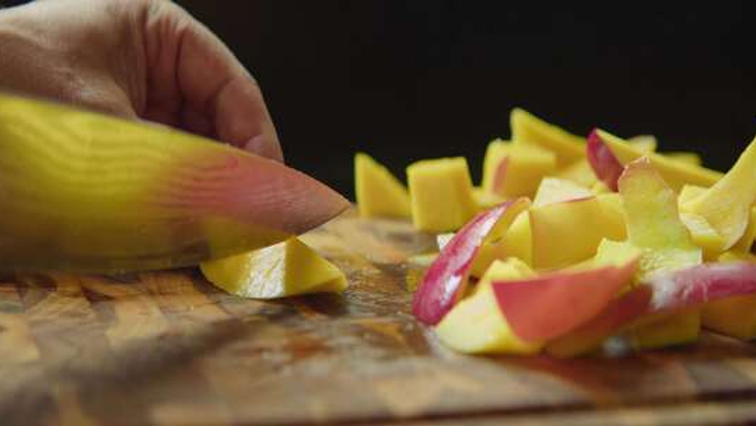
Question: distance from camera to the red mango skin seen at [560, 299] (mm)?
Answer: I'd estimate 336 mm.

Question: I need the actual distance from the red mango skin seen at [560, 299] to the diced fruit cube seen at [276, 272], not the on-screen one. Measure in mm.
Answer: Straight line: 87 mm.

Question: What distance separates the diced fruit cube seen at [276, 272] from the camera (mm)?
Answer: The diced fruit cube seen at [276, 272] sits about 393 mm away.

